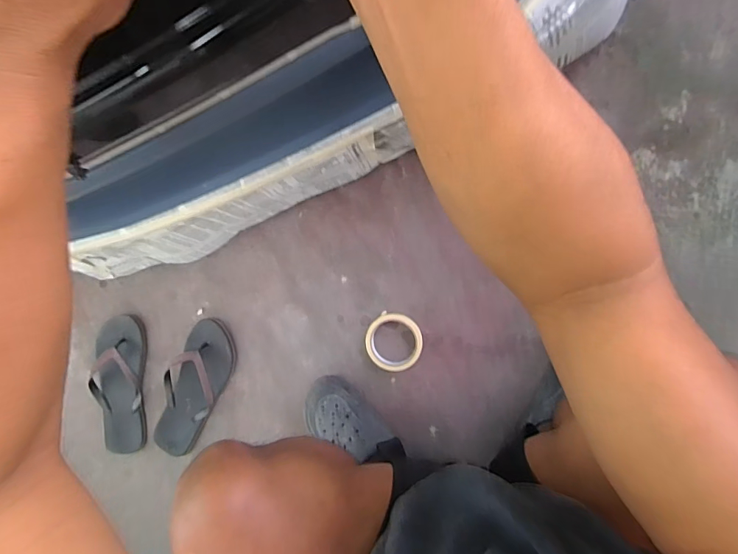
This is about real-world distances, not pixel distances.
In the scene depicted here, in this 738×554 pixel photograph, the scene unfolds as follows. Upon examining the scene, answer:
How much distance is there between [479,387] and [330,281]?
318mm

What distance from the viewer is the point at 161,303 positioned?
81.2 centimetres

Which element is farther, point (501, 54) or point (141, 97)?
point (141, 97)

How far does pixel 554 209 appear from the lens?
214 millimetres

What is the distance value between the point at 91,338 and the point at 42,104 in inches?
32.44

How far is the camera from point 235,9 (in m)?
0.285

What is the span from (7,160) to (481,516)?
0.370 m

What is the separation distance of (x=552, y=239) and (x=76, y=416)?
974 mm

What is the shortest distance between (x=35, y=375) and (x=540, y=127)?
0.902 ft

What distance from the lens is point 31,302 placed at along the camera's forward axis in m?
0.205

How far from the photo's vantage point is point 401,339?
29.04 inches

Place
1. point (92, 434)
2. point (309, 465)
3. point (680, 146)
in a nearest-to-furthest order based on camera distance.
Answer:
point (309, 465) → point (680, 146) → point (92, 434)

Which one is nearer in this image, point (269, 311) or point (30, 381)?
point (30, 381)

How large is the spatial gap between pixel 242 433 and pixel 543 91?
0.772 metres

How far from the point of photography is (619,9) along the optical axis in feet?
1.889

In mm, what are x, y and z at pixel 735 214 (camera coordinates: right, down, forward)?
(564, -96, 650)

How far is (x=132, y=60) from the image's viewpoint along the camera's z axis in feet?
0.949

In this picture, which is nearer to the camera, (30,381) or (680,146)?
(30,381)

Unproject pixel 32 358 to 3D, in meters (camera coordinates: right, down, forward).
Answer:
(-0.166, 0.040, 0.209)

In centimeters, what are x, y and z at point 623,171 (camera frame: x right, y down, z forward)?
(13.1, -5.4, 21.7)

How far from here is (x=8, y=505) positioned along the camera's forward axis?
0.193 m

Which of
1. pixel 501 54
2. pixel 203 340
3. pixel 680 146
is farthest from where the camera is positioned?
pixel 203 340

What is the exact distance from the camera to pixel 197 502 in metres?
0.372
